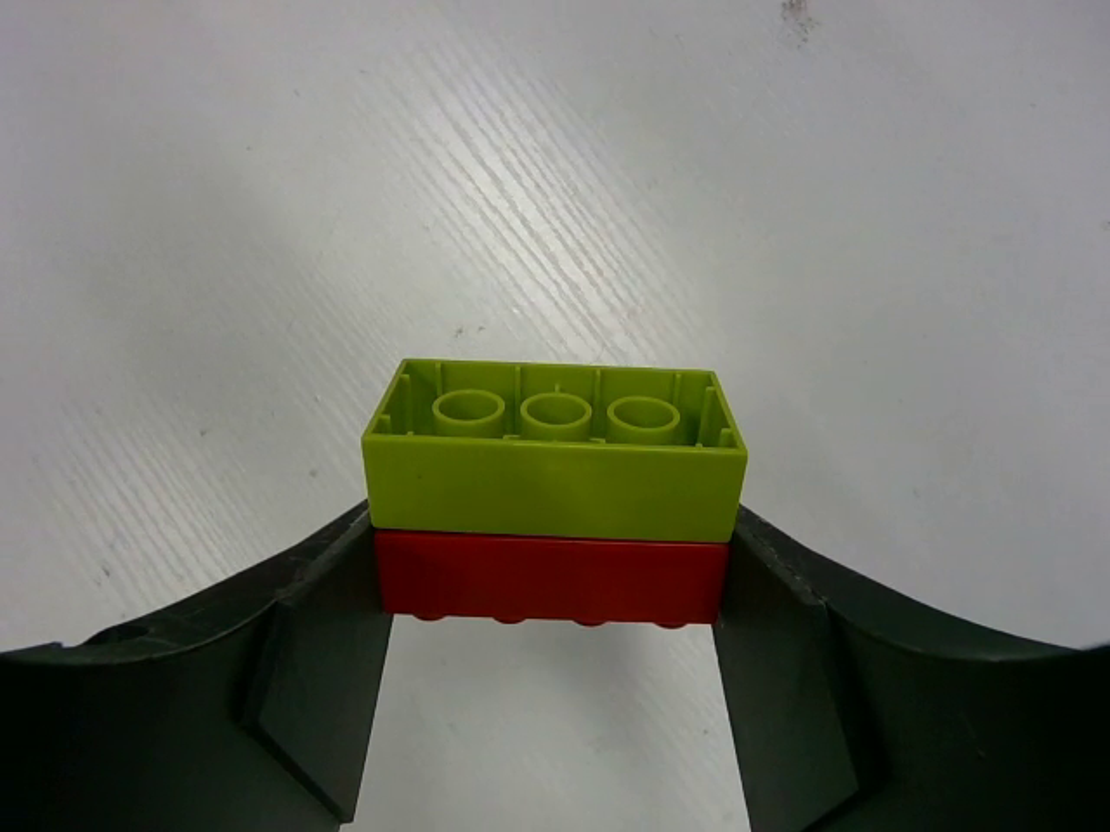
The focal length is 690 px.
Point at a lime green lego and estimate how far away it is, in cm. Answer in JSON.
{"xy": [476, 446], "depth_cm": 11.2}
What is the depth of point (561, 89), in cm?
24.7
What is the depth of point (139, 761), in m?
0.059
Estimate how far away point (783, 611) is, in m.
0.092
